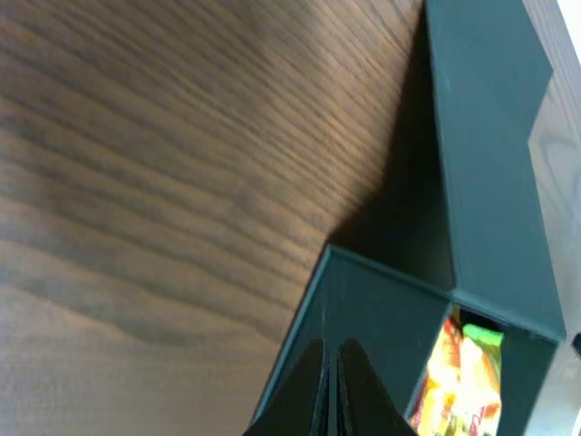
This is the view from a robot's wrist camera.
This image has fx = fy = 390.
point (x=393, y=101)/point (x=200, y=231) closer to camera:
point (x=200, y=231)
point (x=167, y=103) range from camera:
6 inches
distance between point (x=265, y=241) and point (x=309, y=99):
3 inches
